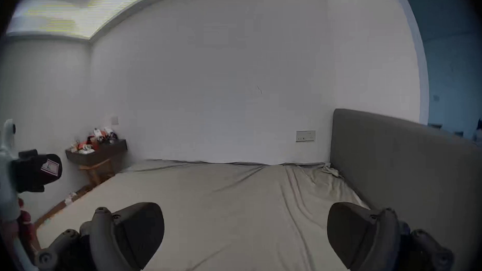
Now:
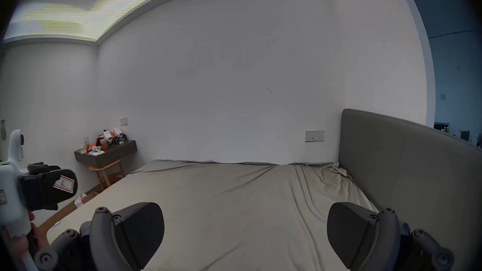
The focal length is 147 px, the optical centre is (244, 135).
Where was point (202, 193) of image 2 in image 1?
[190, 193]
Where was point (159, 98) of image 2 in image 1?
[150, 97]
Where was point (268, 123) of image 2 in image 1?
[259, 122]
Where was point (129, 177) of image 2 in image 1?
[119, 176]
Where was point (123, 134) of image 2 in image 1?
[114, 133]
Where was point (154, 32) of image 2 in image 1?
[147, 30]
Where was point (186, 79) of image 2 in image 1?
[177, 78]
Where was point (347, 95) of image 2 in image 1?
[339, 95]
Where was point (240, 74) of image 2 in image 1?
[231, 73]
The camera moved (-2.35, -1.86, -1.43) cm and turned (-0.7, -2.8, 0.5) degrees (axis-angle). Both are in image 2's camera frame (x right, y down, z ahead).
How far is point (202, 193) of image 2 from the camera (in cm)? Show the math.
In image 1: (190, 193)
Lens distortion: too large to triangulate
Depth ≈ 92.6 cm
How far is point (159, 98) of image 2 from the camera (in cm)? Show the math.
In image 1: (150, 97)
Lens distortion: too large to triangulate
Depth ≈ 133.4 cm
